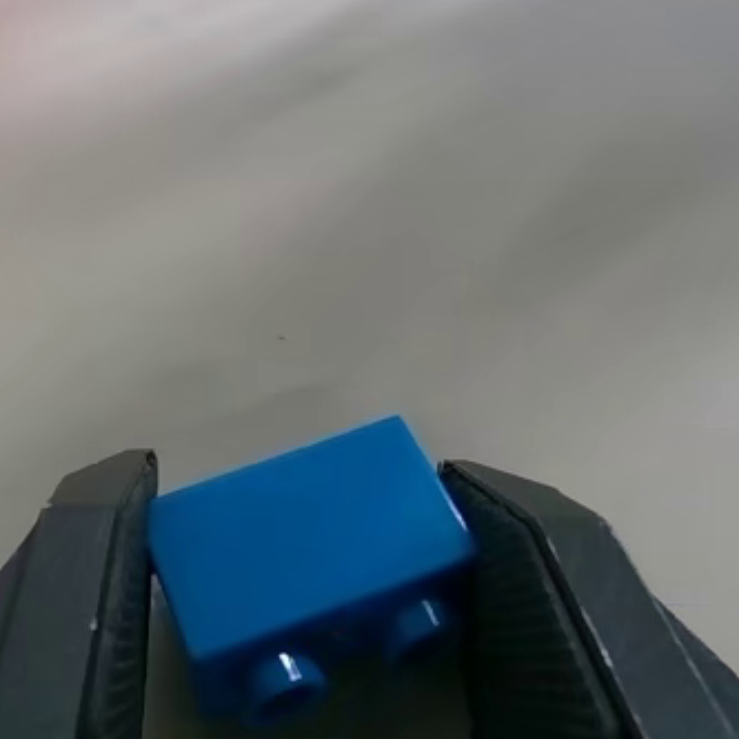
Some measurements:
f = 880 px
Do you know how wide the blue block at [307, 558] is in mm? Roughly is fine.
approx. 31 millimeters
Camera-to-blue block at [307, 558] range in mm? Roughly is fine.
approx. 89 millimeters
